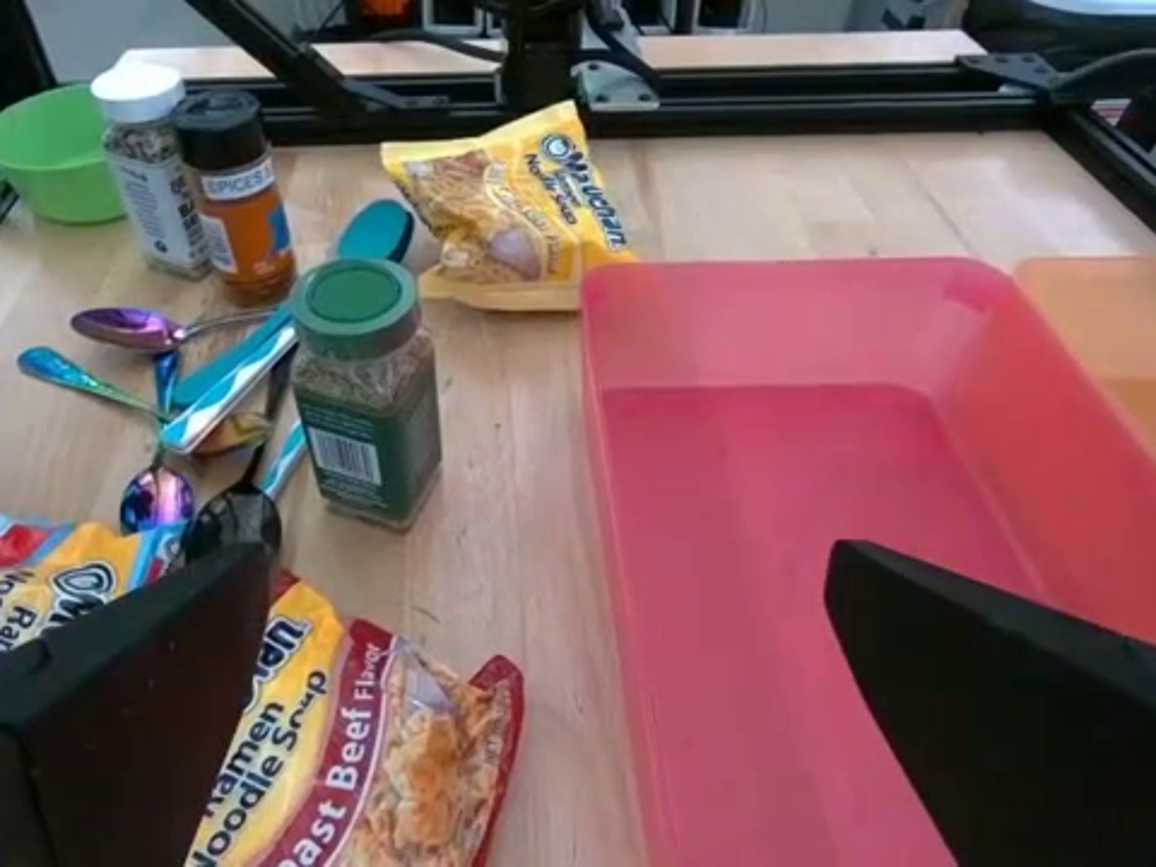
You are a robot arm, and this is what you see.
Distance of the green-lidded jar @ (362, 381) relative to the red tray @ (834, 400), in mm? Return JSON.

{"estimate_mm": 237}

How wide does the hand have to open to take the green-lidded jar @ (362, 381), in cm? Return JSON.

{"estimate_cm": 5.2}

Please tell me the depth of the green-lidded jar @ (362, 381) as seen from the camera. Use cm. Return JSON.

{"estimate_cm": 27.5}

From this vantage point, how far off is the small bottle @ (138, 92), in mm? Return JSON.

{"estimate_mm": 386}

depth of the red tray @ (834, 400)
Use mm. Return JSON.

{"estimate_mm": 377}

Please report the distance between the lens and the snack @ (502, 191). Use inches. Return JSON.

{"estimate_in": 16.5}

